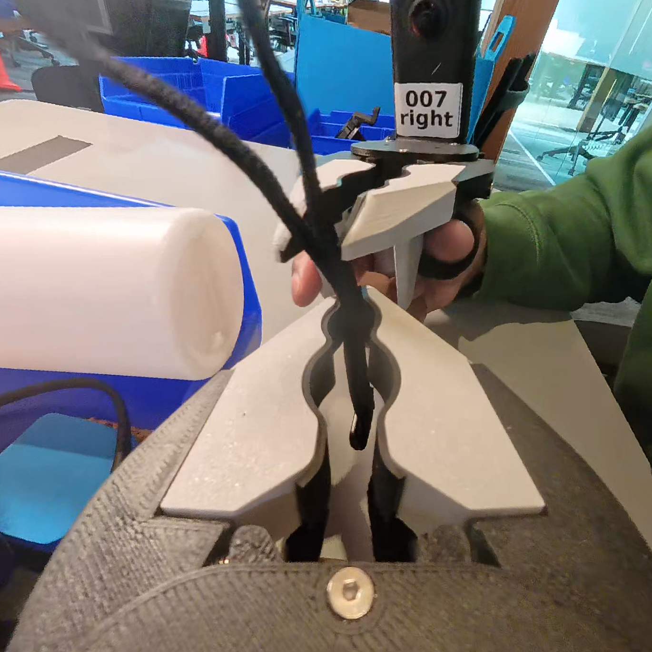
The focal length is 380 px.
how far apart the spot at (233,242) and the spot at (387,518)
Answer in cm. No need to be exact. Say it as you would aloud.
fifteen centimetres
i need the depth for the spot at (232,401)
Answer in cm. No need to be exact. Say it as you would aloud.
nine centimetres
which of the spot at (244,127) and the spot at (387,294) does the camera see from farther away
the spot at (244,127)
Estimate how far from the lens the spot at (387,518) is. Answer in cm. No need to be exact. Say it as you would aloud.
nineteen centimetres
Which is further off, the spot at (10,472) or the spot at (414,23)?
the spot at (414,23)
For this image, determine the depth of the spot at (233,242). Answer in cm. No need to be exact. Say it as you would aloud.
nineteen centimetres
